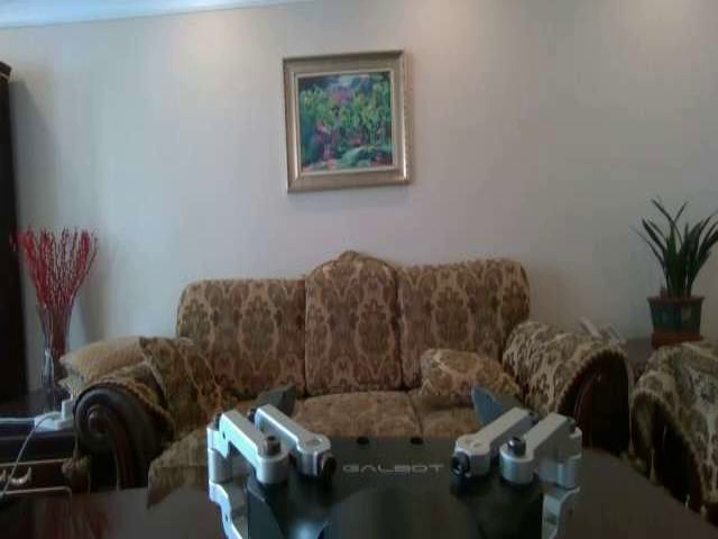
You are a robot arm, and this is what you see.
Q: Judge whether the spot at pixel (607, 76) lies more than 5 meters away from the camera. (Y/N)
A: N
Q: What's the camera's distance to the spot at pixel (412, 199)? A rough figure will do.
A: 2.4 meters
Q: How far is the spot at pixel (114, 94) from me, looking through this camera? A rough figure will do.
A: 2.4 meters
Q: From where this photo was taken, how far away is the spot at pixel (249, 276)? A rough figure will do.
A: 2.4 meters
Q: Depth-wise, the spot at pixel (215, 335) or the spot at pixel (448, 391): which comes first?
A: the spot at pixel (448, 391)
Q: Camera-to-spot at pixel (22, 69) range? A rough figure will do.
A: 2.4 meters
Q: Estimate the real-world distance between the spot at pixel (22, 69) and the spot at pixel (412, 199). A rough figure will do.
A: 2.6 meters
